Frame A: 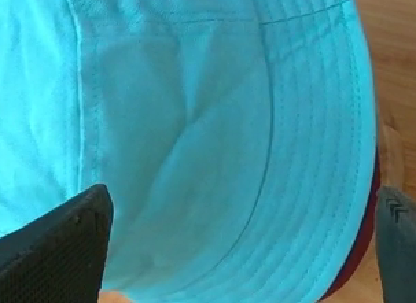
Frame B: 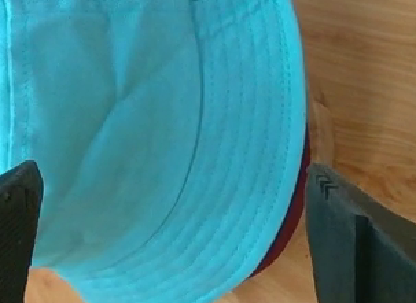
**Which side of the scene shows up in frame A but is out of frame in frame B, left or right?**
left

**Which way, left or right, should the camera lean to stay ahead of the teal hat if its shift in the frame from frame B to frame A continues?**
right

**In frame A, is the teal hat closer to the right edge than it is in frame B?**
yes

